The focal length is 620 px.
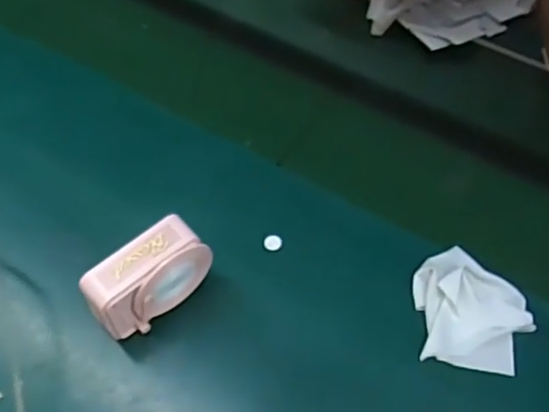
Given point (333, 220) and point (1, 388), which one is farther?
point (333, 220)

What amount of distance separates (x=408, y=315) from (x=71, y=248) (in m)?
0.408

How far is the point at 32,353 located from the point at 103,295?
138 mm

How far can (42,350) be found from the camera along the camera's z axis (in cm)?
69.3

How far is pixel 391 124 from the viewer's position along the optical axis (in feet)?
3.006

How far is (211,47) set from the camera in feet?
3.688

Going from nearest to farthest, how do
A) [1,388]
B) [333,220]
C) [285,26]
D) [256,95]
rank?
[1,388] < [333,220] < [256,95] < [285,26]

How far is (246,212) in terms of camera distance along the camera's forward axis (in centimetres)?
79.1

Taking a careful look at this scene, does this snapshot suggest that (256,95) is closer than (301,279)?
No

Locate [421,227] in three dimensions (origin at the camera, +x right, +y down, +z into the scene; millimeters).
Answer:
(185, 28, 772)

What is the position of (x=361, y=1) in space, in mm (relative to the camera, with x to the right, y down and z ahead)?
(149, -350, 1054)

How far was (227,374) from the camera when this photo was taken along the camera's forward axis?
2.209 ft

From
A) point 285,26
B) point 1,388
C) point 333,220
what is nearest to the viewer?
point 1,388

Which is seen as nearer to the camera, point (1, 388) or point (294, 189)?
point (1, 388)

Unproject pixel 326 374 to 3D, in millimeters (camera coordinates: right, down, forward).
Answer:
(57, 182, 669)

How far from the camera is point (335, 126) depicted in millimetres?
892

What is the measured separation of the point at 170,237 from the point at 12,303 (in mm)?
216

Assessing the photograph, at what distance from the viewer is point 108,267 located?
0.632 metres

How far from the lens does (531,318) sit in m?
0.685

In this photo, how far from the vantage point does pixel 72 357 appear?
68.9cm

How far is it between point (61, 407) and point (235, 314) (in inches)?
8.13

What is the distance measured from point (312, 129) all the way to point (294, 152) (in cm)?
5.3

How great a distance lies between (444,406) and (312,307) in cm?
17.7
